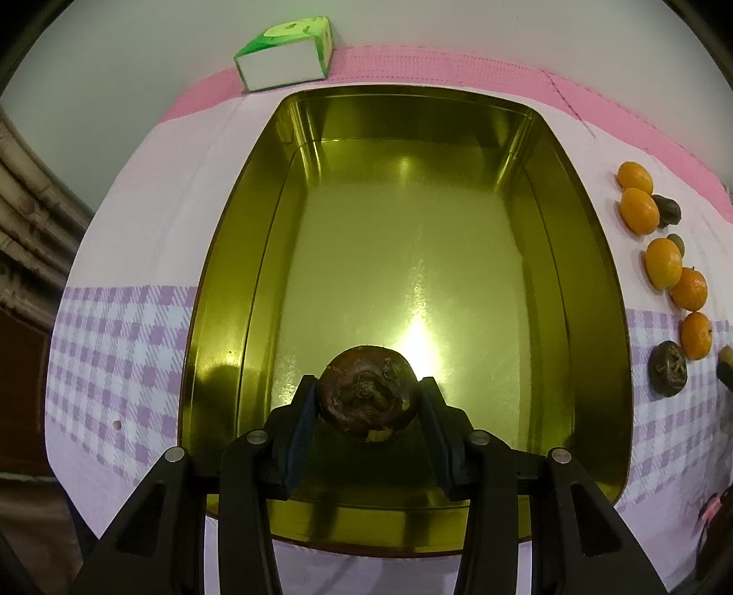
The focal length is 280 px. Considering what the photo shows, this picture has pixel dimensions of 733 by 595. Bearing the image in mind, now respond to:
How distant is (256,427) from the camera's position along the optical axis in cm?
12.1

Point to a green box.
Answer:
(285, 52)

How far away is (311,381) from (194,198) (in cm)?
17.5

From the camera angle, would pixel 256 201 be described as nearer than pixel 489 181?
Yes

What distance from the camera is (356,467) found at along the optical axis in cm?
11.3

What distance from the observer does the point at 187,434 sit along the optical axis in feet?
0.263

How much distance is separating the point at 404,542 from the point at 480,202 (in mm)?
197

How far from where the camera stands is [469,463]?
0.066m

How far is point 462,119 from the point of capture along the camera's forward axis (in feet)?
0.535

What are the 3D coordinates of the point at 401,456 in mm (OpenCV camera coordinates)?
(16, 72, 114)

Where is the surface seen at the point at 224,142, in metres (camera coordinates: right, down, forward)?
(-0.130, -0.144, 0.210)

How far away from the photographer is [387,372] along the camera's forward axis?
10.5cm

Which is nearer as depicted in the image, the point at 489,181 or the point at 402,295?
the point at 402,295

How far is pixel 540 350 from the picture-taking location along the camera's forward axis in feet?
0.421

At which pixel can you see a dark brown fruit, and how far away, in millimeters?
(367, 396), 100 millimeters

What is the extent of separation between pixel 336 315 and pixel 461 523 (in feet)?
0.404

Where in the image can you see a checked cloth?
(121, 348)

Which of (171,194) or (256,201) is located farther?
(171,194)

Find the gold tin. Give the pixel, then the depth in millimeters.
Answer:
(218,292), 108 millimeters

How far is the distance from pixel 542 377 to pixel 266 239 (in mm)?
168

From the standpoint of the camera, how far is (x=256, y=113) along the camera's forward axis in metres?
0.226
